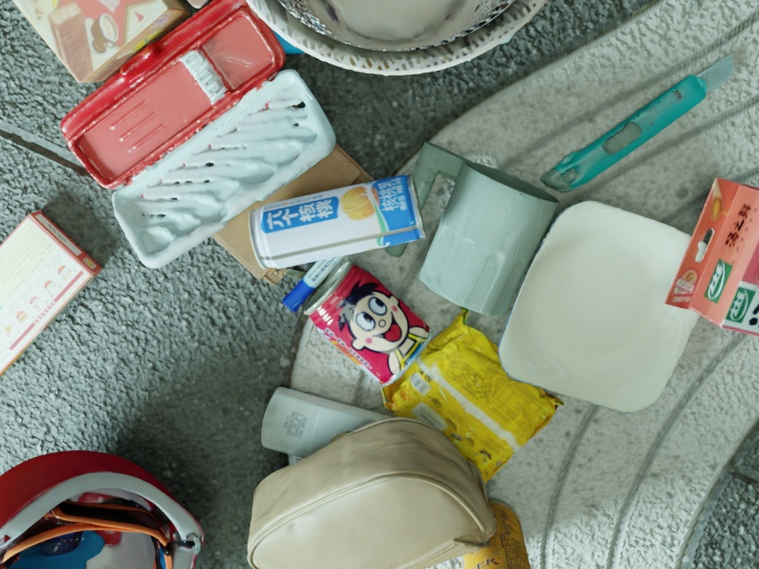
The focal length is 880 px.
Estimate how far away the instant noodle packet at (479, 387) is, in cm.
76.4
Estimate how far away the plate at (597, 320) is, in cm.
73.0
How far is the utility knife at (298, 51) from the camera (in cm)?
71.6
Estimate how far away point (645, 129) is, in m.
0.714
